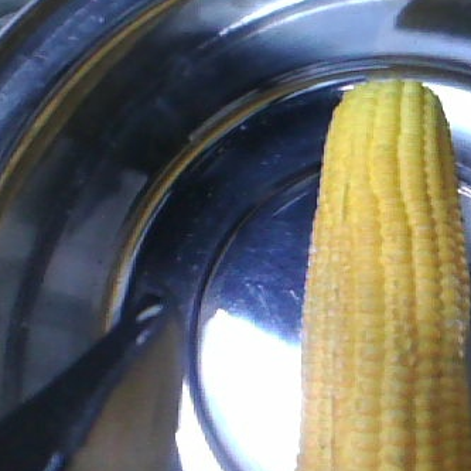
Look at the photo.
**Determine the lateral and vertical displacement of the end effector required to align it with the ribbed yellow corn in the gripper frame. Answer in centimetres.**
1.2 cm right and 2.3 cm down

